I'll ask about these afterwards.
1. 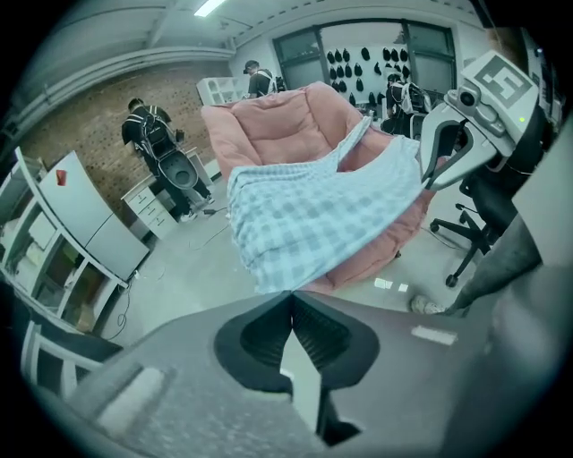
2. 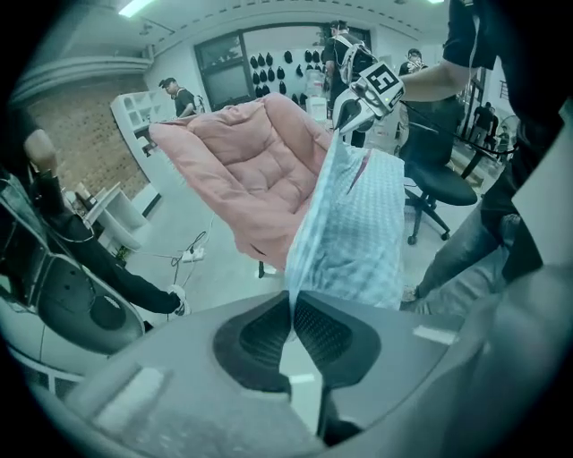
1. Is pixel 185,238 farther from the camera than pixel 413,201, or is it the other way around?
pixel 185,238
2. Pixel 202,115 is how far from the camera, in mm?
341
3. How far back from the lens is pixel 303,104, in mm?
2312
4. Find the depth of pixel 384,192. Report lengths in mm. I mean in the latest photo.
353
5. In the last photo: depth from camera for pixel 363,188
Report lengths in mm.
376
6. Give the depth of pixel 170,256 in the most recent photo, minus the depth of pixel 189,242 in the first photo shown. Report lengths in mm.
-210
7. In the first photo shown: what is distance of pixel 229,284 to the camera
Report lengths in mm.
825
